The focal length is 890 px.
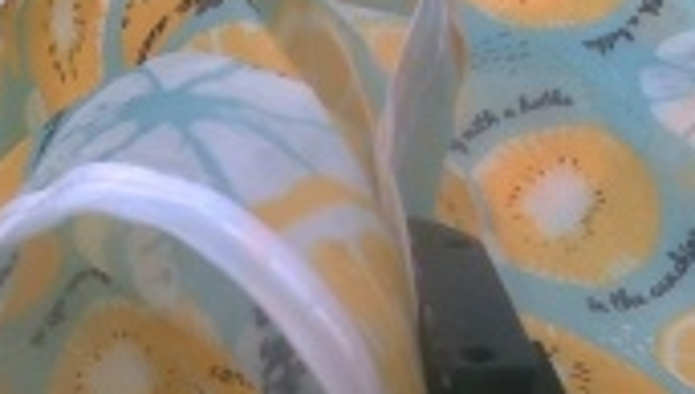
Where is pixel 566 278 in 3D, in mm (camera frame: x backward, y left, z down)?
(-200, -49, 18)

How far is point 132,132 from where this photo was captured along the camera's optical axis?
102 mm

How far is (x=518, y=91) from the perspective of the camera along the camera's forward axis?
0.764 ft

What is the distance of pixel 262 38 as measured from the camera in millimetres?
146

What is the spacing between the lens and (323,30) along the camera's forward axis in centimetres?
14.9

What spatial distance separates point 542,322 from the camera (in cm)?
19.3

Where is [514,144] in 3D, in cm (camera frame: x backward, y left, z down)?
(-22.4, -4.1, -1.3)

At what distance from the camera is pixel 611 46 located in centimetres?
23.6

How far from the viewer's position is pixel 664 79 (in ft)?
0.743

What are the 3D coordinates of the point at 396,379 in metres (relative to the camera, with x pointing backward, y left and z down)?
(-0.080, -0.004, 0.017)

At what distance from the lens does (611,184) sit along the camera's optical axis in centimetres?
21.3

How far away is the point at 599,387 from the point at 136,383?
3.85 inches

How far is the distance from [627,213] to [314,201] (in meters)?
0.136

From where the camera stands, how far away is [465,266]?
0.333 feet
